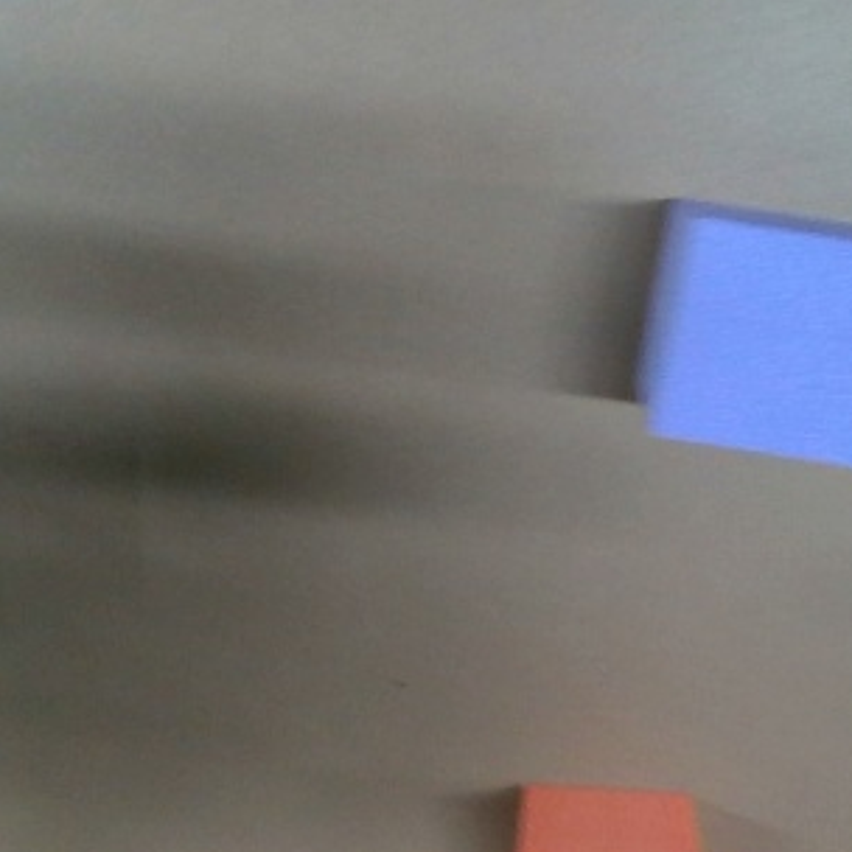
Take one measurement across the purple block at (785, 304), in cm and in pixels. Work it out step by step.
True size ≈ 6.1 cm
Opposite edges: (761, 451), (799, 222)
Size in pixels = √((799 − 761)² + (451 − 222)²) = 232 px
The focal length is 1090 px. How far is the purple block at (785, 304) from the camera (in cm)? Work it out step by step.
Depth = focal length × true size / size in pixels = 1090 × 6.1 / 232 = 28.7 cm
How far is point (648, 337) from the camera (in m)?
0.35
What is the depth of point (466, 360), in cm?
35.9
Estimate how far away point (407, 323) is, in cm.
35.7
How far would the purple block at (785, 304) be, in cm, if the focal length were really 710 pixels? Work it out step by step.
Depth = focal length × true size / size in pixels = 710 × 6.1 / 232 = 18.7 cm
